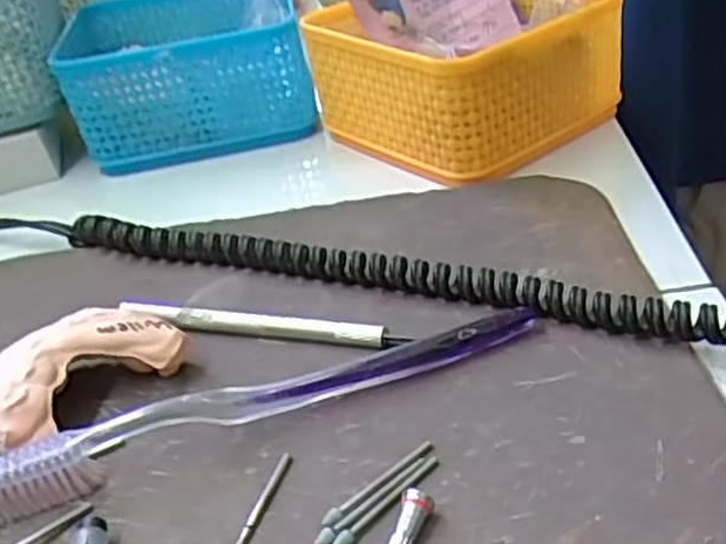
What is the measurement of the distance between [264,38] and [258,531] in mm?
290

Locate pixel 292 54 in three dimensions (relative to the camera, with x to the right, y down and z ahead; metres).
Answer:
(-0.035, -0.115, 0.458)

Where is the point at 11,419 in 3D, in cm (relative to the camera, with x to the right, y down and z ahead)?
(-10.8, 4.7, 27.1)

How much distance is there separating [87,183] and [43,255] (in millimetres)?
89

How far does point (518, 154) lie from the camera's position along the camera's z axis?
406 millimetres

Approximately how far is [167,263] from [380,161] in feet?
0.420

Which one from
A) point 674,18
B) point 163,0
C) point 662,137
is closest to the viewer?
point 163,0

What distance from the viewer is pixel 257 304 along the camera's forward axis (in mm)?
338

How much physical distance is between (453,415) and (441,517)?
4.2 cm

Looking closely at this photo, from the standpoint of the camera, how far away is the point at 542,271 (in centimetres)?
32.8

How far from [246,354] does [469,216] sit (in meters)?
0.122

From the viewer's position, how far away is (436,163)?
40.2 centimetres

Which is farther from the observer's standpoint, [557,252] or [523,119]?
[523,119]

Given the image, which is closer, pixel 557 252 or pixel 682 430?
pixel 682 430

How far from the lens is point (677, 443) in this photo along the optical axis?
9.16 inches

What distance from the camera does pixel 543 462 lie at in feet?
0.778

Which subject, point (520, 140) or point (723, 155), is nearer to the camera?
point (520, 140)

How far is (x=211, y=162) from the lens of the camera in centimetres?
47.9

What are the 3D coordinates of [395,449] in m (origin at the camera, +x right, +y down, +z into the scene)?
(0.011, 0.056, 0.254)

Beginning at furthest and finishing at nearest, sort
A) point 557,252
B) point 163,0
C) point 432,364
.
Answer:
point 163,0, point 557,252, point 432,364

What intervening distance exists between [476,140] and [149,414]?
0.660 feet

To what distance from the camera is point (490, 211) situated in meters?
0.372

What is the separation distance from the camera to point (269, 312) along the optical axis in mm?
321
